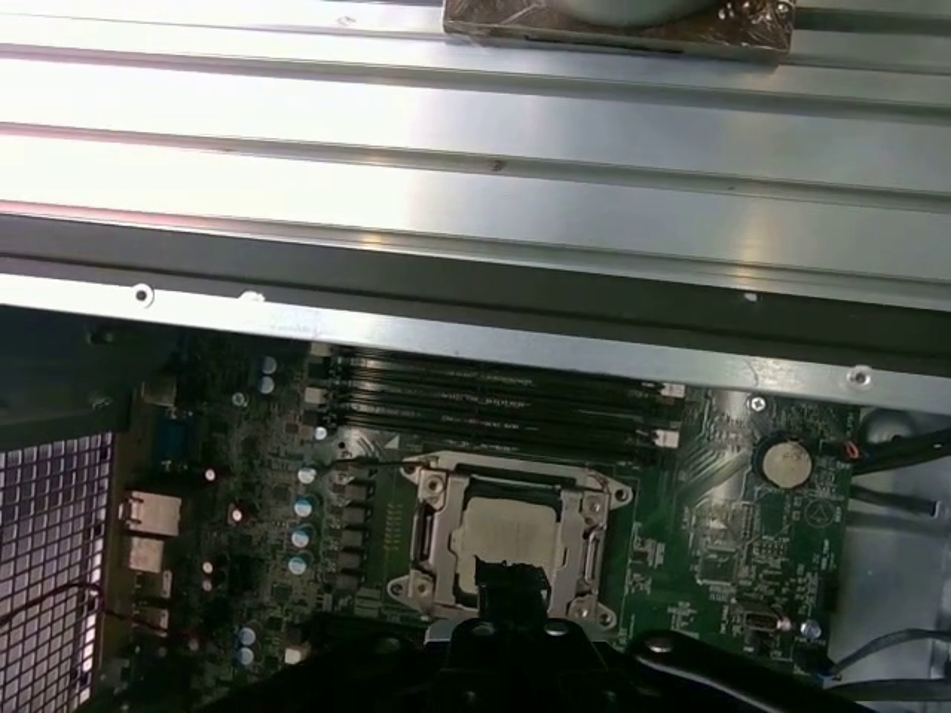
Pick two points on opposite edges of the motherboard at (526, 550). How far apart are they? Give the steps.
Actual span ≈ 30.8 cm
Edges: (125, 515), (835, 578)
Apparent span = √((835 - 125)² + (578 - 515)²) = 713 px
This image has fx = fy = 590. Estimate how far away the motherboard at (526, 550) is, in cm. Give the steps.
Depth = focal length × actual span / apparent span = 590 × 30.8 / 713 = 25.5 cm
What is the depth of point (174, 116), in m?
0.29
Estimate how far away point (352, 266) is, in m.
0.11
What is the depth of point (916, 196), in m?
0.27
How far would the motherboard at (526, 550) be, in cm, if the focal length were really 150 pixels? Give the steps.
Depth = focal length × actual span / apparent span = 150 × 30.8 / 713 = 6.5 cm
